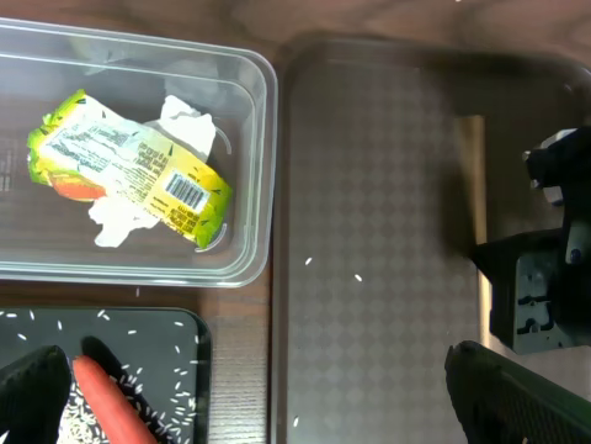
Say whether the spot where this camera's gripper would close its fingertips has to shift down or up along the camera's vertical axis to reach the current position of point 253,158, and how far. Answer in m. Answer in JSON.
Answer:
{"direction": "up", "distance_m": 0.074}

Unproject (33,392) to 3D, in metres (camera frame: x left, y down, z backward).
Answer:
(0.053, 0.035, -0.076)

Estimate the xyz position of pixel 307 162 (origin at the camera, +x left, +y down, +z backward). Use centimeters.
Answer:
(-0.9, -4.8, -32.7)

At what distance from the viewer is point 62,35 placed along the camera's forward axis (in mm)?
199

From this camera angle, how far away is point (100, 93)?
272mm

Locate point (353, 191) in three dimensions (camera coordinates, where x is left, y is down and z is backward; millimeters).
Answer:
(-47, -25, -335)

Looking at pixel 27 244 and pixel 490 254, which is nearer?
pixel 27 244

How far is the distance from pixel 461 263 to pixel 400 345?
0.286 feet

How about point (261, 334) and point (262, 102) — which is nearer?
point (262, 102)

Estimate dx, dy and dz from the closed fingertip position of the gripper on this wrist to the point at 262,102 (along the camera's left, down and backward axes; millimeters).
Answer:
(9, -102, -134)

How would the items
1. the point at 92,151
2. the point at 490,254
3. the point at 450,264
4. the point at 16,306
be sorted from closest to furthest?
the point at 92,151
the point at 16,306
the point at 490,254
the point at 450,264

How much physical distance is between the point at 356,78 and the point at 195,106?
0.141m

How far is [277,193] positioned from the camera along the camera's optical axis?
0.320 metres

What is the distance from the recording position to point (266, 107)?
0.223 m

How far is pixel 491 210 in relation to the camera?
1.188ft

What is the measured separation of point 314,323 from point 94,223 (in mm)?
186

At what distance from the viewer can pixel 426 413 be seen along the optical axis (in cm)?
33.8

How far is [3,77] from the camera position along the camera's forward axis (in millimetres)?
264

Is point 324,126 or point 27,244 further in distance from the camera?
point 324,126

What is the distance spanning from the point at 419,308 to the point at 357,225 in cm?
8.7

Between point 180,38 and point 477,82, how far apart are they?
258 mm

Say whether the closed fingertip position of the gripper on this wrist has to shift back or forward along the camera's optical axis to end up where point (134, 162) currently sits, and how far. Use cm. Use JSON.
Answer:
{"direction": "forward", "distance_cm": 16.1}

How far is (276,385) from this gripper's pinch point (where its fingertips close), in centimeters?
23.7

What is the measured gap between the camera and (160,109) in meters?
0.294

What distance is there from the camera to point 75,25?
29.3 centimetres

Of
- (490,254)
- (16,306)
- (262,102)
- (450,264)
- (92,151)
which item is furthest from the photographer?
(450,264)

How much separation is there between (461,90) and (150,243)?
0.293 meters
